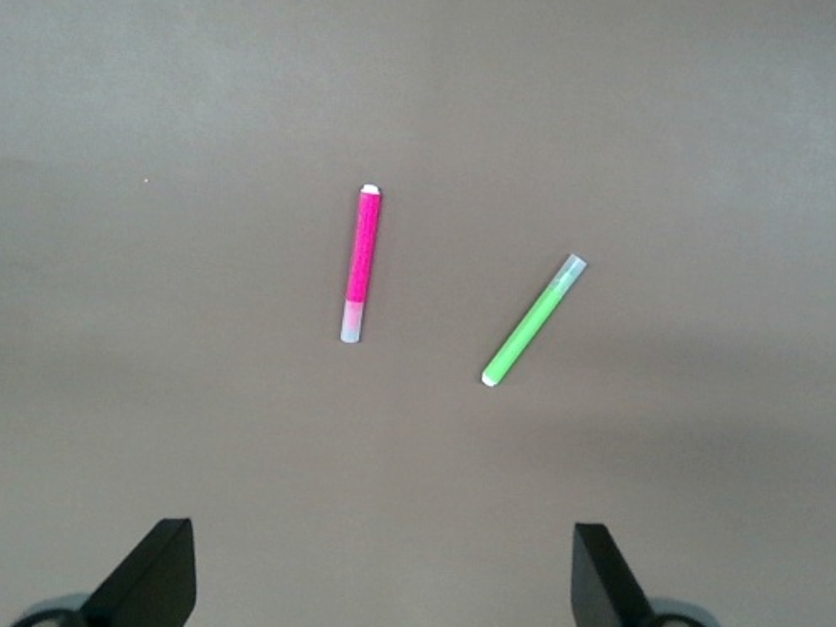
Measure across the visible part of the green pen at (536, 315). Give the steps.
Real span ≈ 13.5 cm
Edge pixels: (485, 384), (580, 258)
Span in pixels = √((580 − 485)² + (384 − 258)²) = 158 px
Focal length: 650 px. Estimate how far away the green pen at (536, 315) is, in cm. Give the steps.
Depth = focal length × real span / span in pixels = 650 × 13.5 / 158 = 55.5 cm
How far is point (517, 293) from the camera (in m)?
0.549
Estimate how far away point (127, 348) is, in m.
0.569
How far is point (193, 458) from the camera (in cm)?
59.0
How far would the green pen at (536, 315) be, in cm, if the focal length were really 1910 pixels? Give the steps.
Depth = focal length × real span / span in pixels = 1910 × 13.5 / 158 = 163.2 cm
